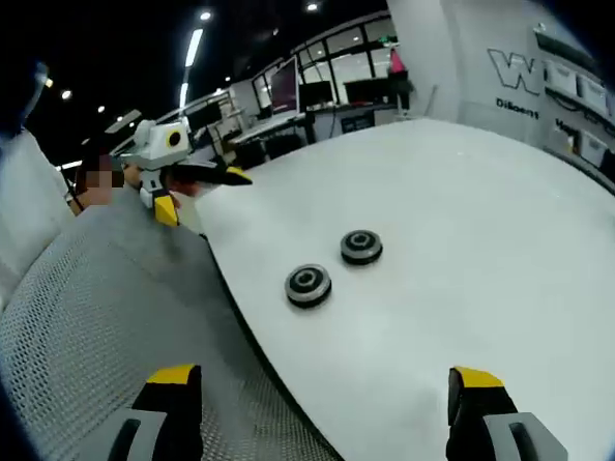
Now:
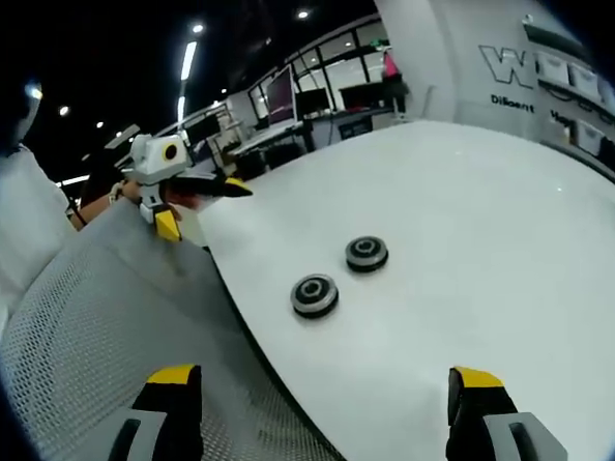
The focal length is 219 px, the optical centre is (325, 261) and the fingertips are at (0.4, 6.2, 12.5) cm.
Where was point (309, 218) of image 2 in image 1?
[306, 208]
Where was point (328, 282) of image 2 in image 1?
[322, 272]
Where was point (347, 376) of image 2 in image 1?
[339, 369]
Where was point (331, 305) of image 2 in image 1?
[324, 296]
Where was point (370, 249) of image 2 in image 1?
[364, 242]
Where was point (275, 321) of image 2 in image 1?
[269, 309]
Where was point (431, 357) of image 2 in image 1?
[426, 356]
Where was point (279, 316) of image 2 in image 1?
[272, 304]
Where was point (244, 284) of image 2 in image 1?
[240, 271]
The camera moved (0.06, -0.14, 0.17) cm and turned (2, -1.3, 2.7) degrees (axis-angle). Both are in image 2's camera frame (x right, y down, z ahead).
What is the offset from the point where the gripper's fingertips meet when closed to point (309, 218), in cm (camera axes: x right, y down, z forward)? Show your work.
Same point in image 1: (306, 208)
Lens distortion: small
With the camera's turn undone = (306, 208) rotated by (-2, 1.3, -2.7) degrees = (309, 217)
Shift in y = 217 − 218 = -1 px, too small to triangulate
Estimated depth ≈ 32.7 cm
Right of the camera ≈ -2.5 cm
Down from the camera ≈ -6.6 cm
Offset = (right, down, depth) − fingertips = (-2.5, -6.6, 32.7) − (0.4, 6.2, 12.5) = (-2.9, -12.8, 20.2) cm
Between the fingers? no
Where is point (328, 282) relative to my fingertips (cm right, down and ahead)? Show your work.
Same point in image 1: (322, 272)
Lens distortion: small
With the camera's turn undone = (322, 272) rotated by (-2, 1.3, -2.7) degrees = (328, 280)
Shift in y = 280 − 282 = -2 px, too small to triangulate
Estimated depth ≈ 19.3 cm
Right of the camera = (x − centre x) × depth / focal length = (328 − 325) × 19.3 / 219 = 0.3 cm
Down from the camera = (y − centre y) × depth / focal length = (282 − 261) × 19.3 / 219 = 1.9 cm
Offset = (right, down, depth) − fingertips = (0.3, 1.9, 19.3) − (0.4, 6.2, 12.5) = (-0.1, -4.3, 6.8) cm
Between the fingers? no
